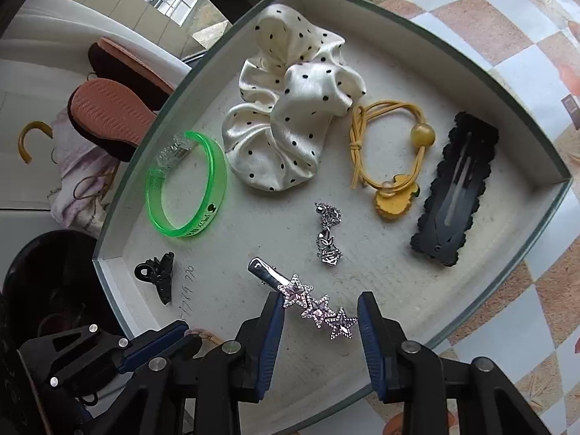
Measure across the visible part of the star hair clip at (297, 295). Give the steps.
True size ≈ 7.0 cm
Endpoints: (249, 263), (352, 332)
Size in the image = √((352 − 249)² + (332 − 263)²) = 124 px
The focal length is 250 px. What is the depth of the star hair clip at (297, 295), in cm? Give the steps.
Depth = focal length × true size / size in the image = 250 × 7.0 / 124 = 14.1 cm
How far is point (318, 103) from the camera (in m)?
0.102
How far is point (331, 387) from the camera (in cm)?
14.2
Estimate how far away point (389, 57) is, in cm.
12.2
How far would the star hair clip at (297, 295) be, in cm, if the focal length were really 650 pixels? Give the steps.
Depth = focal length × true size / size in the image = 650 × 7.0 / 124 = 36.7 cm
